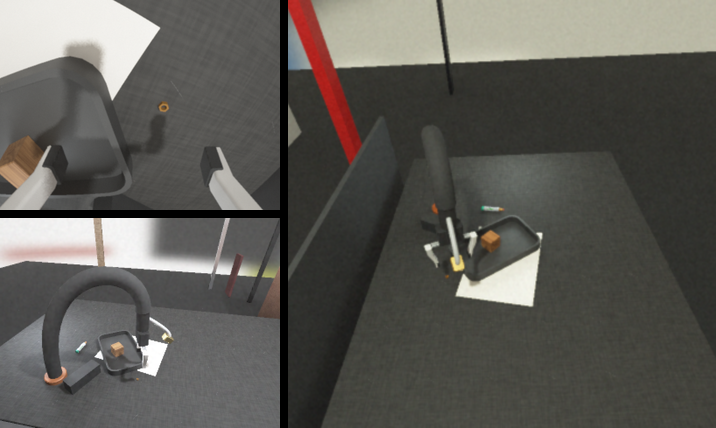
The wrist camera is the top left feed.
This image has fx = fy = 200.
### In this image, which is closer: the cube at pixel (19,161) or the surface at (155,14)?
The surface at (155,14).

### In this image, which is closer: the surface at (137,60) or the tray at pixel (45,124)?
The surface at (137,60).

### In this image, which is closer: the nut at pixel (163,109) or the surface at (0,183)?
The nut at pixel (163,109).

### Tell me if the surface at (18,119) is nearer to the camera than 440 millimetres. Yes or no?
Yes.

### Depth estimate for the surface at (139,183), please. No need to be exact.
29 centimetres.

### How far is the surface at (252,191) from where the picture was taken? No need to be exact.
32 centimetres.

